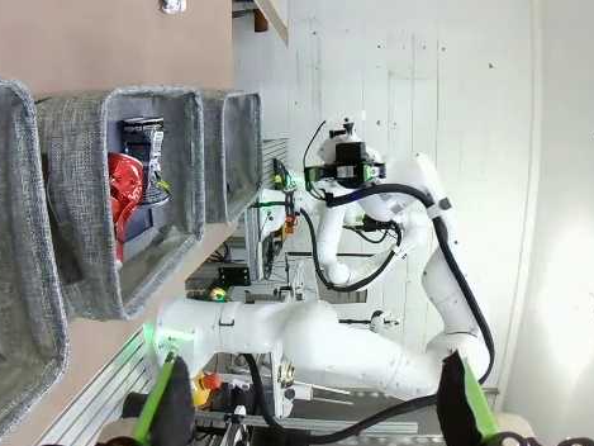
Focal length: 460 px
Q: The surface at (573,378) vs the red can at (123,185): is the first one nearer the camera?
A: no
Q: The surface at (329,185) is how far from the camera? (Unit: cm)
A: about 89.9 centimetres
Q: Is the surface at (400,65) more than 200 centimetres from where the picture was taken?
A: yes
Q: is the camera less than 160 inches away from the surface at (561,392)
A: yes
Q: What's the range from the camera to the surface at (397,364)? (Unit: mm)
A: about 871 millimetres
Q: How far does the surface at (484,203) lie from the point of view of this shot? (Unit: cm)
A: about 328.0 centimetres
